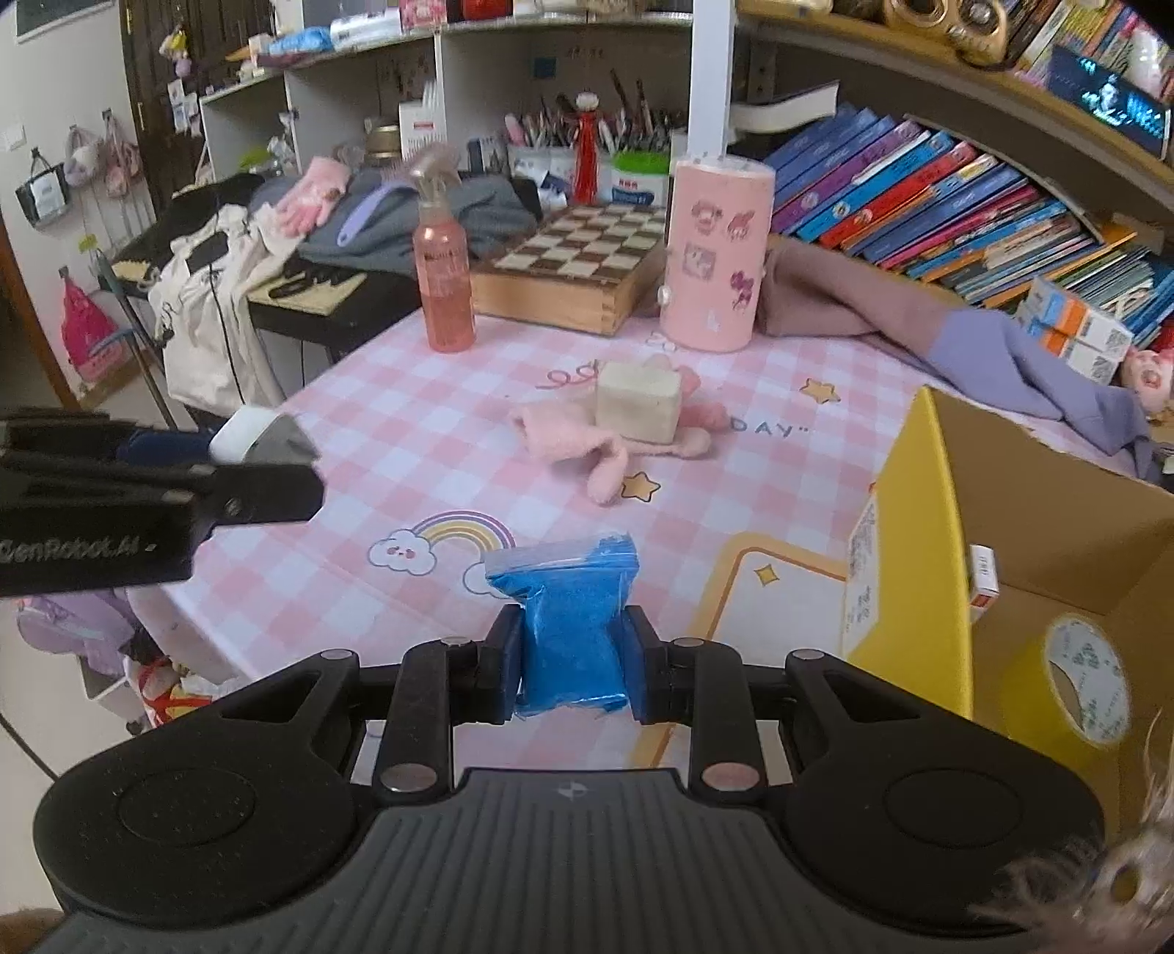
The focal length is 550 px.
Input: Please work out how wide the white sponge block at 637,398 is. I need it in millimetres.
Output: roughly 53 mm
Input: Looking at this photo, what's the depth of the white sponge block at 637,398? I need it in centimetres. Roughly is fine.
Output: roughly 34 cm
